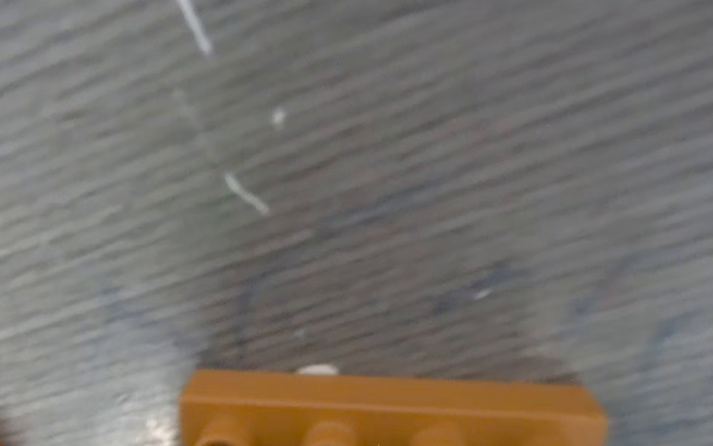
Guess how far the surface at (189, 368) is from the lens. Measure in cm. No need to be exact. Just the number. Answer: 8
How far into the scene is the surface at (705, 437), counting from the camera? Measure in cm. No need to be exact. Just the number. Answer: 8
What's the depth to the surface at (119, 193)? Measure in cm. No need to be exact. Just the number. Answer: 7
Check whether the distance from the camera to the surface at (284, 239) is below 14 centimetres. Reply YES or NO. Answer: YES.
